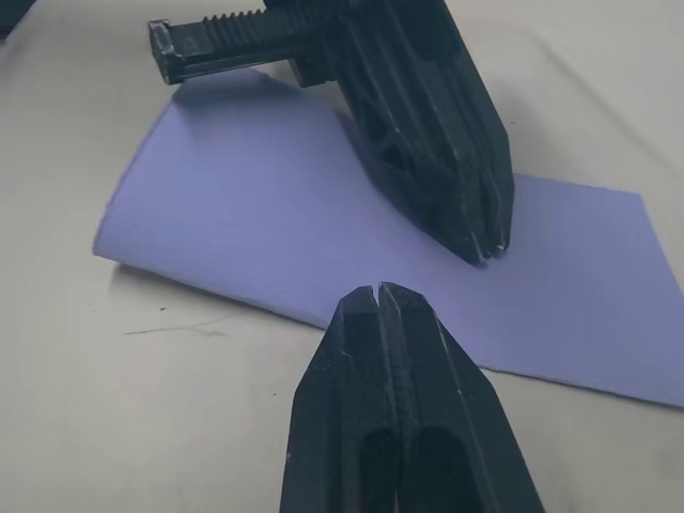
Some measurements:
From the surface at <264, 200> to the surface at <542, 110> it is 13 cm.
Between the surface at <379, 35> and the surface at <210, 78>, the one that lies farther from the camera is the surface at <210, 78>.
The nearer to the camera, of the surface at <542, 110> and the surface at <103, 260>, is the surface at <103, 260>.
The surface at <583, 107> is farther from the camera than the surface at <264, 200> by 6 cm.
The surface at <433, 188> is at a depth of 11 cm.
Measured point to point, the surface at <103, 260> and the surface at <379, 35> are 9 cm apart.
Going straight from the surface at <583, 107> to the surface at <210, 78> covers 15 cm.
